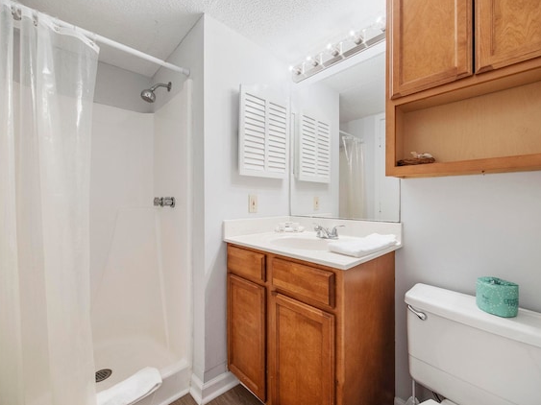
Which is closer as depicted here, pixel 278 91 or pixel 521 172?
pixel 521 172

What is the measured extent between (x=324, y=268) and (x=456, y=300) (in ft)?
1.86

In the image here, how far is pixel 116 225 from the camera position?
201 centimetres

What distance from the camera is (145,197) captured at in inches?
84.2

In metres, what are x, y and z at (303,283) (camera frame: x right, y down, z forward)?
(0.15, 0.35, 1.06)

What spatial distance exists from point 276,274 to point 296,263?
0.15 m

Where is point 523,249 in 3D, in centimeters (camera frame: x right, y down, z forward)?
(100, 18, 93)

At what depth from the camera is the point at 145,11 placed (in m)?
1.44

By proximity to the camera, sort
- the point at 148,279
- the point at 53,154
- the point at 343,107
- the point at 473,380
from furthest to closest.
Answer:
the point at 148,279
the point at 343,107
the point at 53,154
the point at 473,380

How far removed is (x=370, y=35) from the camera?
138cm

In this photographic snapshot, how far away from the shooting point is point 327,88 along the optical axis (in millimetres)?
1670

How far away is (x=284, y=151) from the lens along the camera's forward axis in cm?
179

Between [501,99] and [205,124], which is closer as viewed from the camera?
[501,99]

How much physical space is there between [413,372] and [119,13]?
2419 mm

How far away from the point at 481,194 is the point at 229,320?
1475 mm

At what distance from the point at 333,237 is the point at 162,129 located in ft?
5.10

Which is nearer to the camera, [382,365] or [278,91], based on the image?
[382,365]

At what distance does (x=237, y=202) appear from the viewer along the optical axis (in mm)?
1593

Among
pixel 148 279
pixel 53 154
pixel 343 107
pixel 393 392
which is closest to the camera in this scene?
pixel 53 154

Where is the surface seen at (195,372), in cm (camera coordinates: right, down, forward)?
(-46, 105, 151)

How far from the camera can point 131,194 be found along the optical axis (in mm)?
2095

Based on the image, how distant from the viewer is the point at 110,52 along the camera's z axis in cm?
186

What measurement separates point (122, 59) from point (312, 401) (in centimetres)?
256
